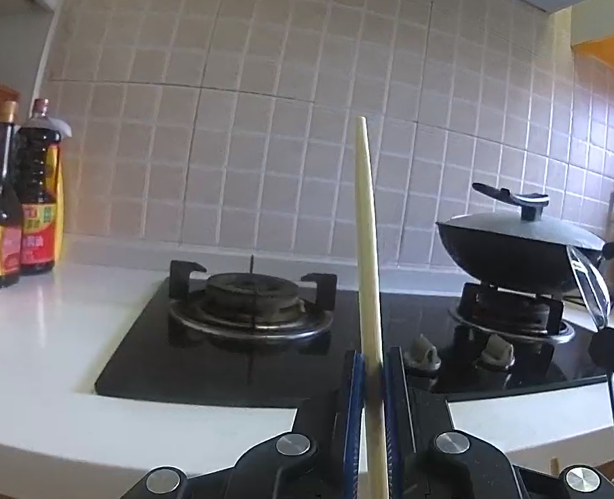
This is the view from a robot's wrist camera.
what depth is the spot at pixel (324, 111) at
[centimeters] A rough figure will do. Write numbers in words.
Eighty centimetres.
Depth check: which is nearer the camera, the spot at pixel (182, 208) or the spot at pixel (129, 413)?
The spot at pixel (129, 413).
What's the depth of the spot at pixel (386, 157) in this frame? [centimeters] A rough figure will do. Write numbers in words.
Eighty-four centimetres.
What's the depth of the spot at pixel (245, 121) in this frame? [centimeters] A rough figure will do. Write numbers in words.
Seventy-eight centimetres.
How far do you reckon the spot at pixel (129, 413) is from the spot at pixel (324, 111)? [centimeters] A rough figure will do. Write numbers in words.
Sixty-eight centimetres.
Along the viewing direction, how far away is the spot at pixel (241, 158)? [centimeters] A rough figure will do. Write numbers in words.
Seventy-nine centimetres.
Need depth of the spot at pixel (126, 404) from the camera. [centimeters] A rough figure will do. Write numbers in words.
Twenty-nine centimetres.
